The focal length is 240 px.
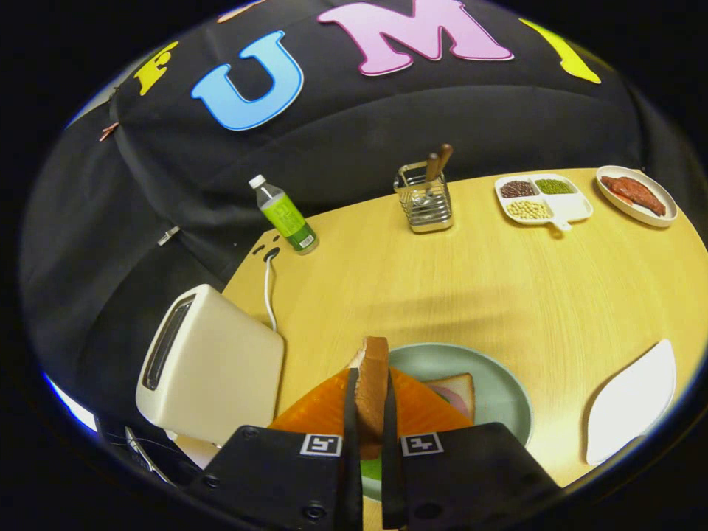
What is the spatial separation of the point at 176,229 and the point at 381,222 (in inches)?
33.32

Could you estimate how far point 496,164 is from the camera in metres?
0.452

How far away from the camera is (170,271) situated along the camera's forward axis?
0.737 metres

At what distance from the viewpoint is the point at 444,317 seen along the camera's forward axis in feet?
0.857

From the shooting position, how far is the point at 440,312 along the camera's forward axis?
27.0cm

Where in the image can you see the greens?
[372,467]

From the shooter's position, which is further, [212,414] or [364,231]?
[364,231]

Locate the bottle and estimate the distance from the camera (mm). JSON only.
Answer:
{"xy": [284, 214], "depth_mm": 468}

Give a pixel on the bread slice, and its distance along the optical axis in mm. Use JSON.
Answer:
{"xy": [372, 383], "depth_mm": 112}

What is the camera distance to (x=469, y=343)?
221 millimetres

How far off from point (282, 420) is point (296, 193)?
682mm

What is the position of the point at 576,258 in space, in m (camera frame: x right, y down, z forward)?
(0.284, -0.015, 0.213)

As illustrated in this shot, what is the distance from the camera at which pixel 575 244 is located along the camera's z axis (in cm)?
22.6

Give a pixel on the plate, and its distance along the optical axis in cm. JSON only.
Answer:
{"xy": [496, 383], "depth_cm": 16.4}

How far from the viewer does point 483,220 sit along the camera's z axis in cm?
35.5

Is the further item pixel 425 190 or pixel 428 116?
pixel 428 116

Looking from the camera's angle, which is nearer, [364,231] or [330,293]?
[330,293]

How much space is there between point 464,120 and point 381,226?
339 millimetres

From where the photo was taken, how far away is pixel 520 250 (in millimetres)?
275

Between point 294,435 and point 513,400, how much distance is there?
0.190 metres

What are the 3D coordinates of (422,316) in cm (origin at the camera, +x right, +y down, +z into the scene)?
(8.2, 7.0, 27.8)
